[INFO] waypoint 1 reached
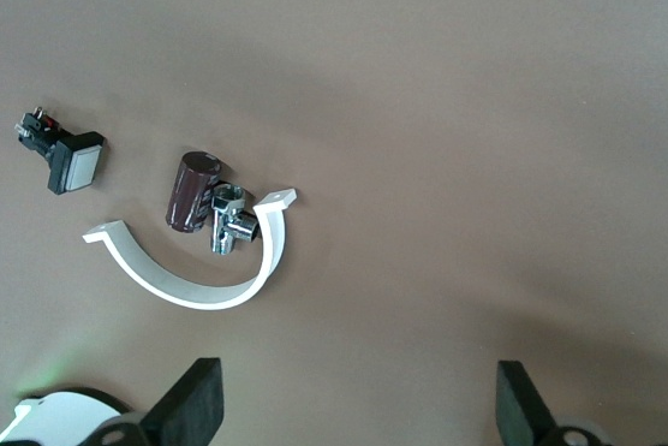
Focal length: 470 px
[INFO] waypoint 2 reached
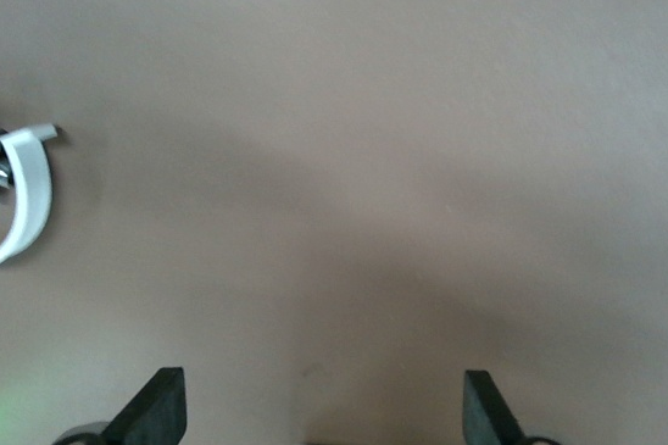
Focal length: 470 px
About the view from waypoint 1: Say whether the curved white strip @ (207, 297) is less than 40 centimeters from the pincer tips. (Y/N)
Y.
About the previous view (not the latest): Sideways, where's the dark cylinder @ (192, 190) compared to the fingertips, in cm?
Left: 13.8 centimeters.
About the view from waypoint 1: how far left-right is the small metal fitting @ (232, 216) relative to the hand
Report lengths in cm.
Left: 11.3 centimeters.
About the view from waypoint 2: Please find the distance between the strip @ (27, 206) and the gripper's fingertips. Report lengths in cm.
~29.7 centimeters.
